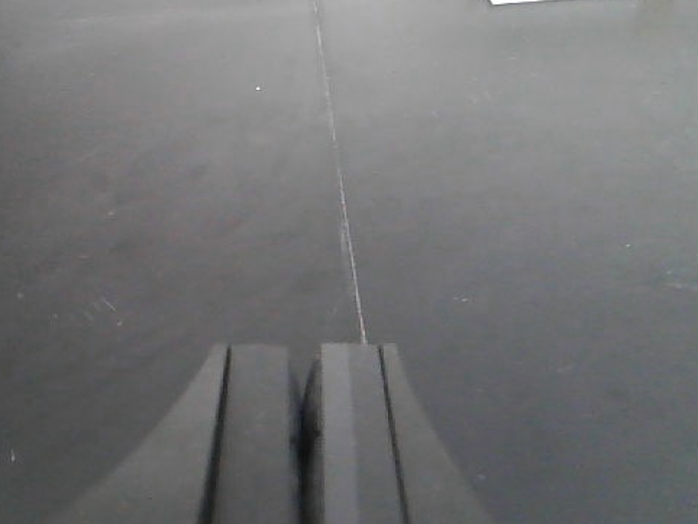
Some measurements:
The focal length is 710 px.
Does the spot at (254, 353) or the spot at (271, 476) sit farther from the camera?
the spot at (254, 353)
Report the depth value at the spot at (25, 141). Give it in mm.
456 millimeters
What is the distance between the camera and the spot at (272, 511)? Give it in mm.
80 millimeters
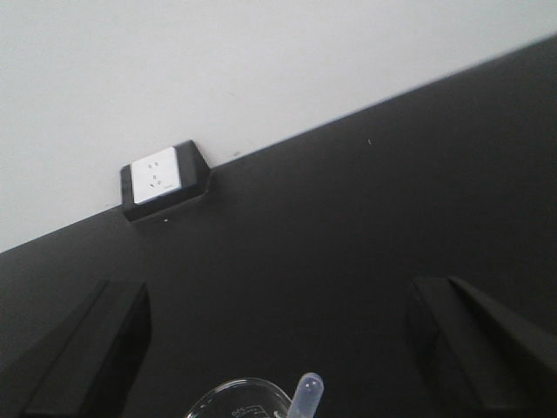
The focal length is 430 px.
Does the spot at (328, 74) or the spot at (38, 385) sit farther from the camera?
the spot at (328, 74)
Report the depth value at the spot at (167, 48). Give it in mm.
665 millimeters
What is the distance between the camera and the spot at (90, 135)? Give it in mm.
736 millimeters
